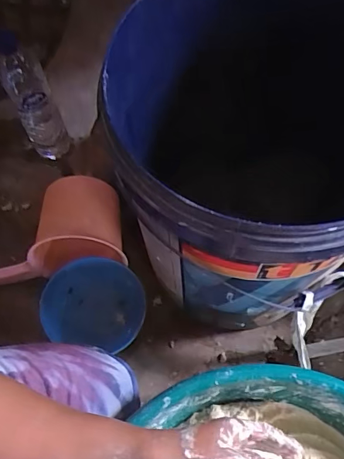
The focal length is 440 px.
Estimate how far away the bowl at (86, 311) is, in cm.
67.9
